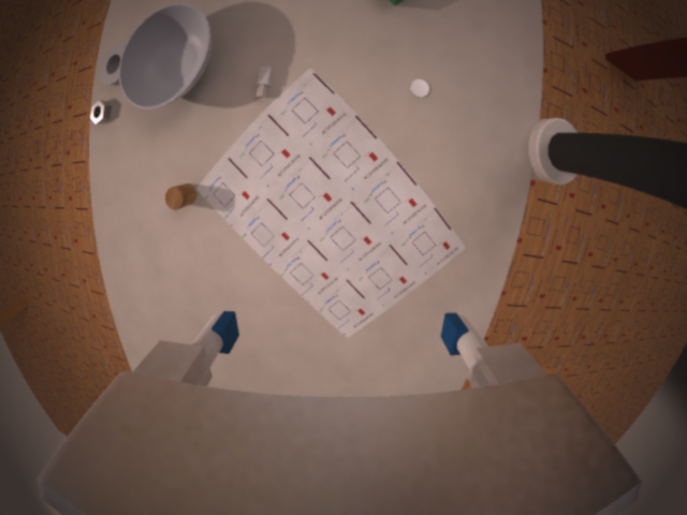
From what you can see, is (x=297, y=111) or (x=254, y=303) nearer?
(x=297, y=111)

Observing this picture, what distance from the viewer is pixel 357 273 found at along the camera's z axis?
0.370m

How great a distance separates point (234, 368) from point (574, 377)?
7.678 feet

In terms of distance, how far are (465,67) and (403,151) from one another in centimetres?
13.9

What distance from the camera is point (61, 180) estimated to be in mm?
1133

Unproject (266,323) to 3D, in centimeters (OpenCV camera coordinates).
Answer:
(-11.3, 9.7, 40.4)

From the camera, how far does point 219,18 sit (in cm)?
25.3

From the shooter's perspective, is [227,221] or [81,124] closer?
[227,221]

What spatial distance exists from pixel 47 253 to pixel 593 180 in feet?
11.608

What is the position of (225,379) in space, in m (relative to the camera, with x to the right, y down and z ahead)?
(-0.211, 0.218, 0.453)

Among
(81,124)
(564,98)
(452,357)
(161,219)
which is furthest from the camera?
(81,124)

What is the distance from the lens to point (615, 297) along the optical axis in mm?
1296

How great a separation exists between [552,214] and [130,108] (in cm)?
158.0

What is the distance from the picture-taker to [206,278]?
0.381 m

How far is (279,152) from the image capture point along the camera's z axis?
31.9 cm

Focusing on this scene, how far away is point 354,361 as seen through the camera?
42.3 cm

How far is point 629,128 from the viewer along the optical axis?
0.923 m

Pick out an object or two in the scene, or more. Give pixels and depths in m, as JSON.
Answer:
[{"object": "nut", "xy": [104, 112], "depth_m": 0.279}, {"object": "cylinder", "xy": [180, 196], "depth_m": 0.304}, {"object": "coin", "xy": [419, 88], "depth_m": 0.284}, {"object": "bowl", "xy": [165, 56], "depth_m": 0.265}, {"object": "plug", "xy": [264, 81], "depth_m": 0.277}]
